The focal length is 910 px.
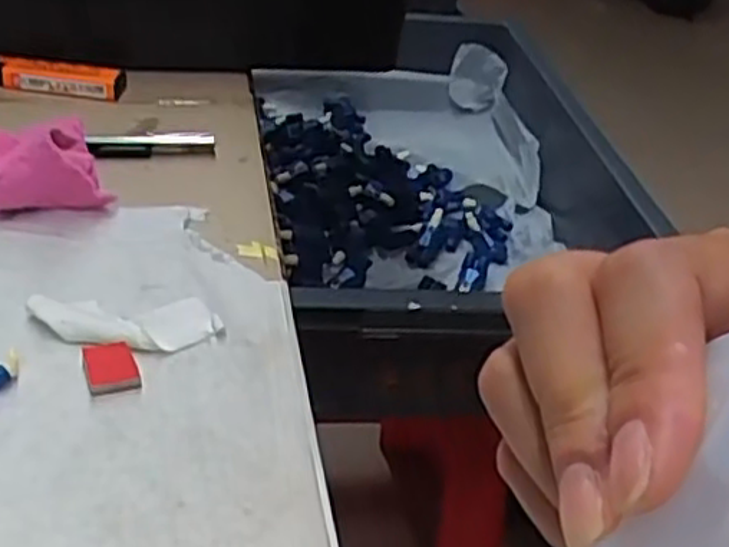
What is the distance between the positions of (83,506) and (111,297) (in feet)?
0.350

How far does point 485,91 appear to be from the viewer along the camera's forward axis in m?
1.103

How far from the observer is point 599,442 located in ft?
0.487

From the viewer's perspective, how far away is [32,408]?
321mm

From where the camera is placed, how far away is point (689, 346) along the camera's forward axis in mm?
143

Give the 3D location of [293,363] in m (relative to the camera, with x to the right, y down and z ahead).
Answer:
(-0.028, 0.035, 0.354)

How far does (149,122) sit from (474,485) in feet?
1.632

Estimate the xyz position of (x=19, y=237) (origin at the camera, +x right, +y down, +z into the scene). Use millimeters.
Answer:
(-156, -16, 405)

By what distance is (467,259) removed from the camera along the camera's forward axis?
2.716 ft

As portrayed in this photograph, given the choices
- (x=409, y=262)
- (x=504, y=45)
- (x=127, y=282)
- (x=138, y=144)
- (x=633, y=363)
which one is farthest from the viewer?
(x=504, y=45)

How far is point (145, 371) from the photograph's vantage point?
1.115ft

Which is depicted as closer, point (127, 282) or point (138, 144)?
point (127, 282)

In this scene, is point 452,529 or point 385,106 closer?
point 452,529

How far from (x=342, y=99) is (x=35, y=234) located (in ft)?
2.336

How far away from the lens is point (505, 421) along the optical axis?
0.546 ft

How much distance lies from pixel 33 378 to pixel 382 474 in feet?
3.119

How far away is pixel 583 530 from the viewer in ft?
0.480

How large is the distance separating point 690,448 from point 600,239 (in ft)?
2.645

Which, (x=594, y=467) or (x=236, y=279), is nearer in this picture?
(x=594, y=467)

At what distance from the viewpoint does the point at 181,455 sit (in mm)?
308

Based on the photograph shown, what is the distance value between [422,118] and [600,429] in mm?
990

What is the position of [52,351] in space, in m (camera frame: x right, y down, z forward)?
(-0.120, 0.030, 0.345)

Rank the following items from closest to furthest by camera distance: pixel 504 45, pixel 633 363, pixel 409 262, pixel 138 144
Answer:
pixel 633 363 < pixel 138 144 < pixel 409 262 < pixel 504 45
